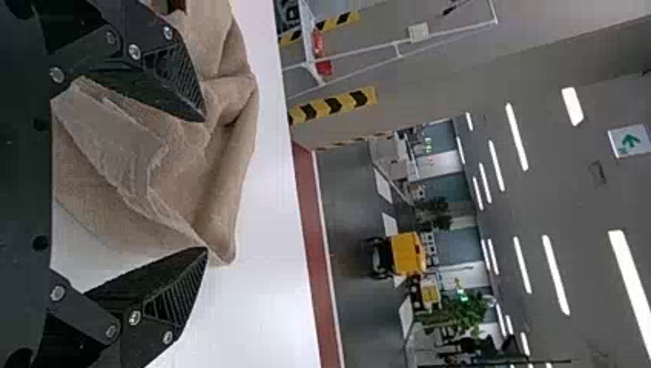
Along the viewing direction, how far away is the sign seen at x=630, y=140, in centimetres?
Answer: Close to 250.2 cm.
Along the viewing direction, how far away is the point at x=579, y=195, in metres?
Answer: About 3.966 m from the camera.
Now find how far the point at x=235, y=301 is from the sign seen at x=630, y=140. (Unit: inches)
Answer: Roughly 126.9 in in a straight line.
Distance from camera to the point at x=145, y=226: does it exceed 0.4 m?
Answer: No
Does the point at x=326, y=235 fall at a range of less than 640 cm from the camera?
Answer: Yes
